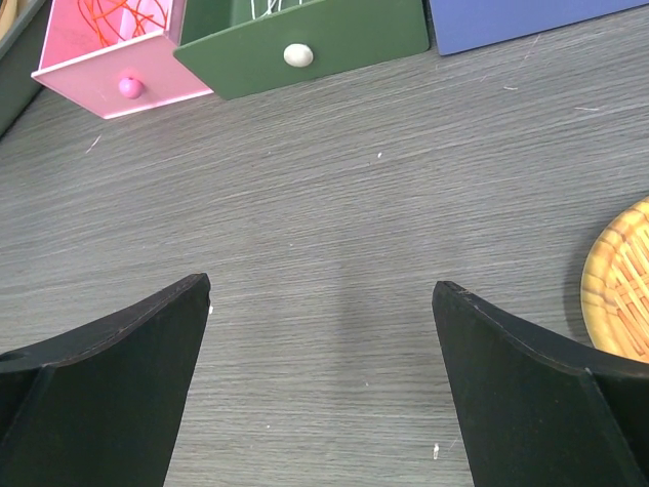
Measured from the camera, the pink box near (89, 80) is 353 millimetres away.
Taking depth into account, the round pink knob near (130, 87) and the spot at pixel (325, 15) are 191 millimetres apart.
Measured from the camera, the closer of the spot at pixel (545, 237) and the round pink knob near (130, 87) is the spot at pixel (545, 237).
Measured from the camera, the woven plate near (622, 285) is 195 millimetres away.
In this photo, of the green box near (356, 39) and the spot at pixel (225, 201), the one closer to the camera is the green box near (356, 39).
Looking through the camera, the white knob near (297, 54) is about 287 millimetres away.
From the lens, the spot at pixel (554, 350) is about 82 millimetres away.
In camera coordinates, the spot at pixel (325, 15) has a depth of 261 millimetres.
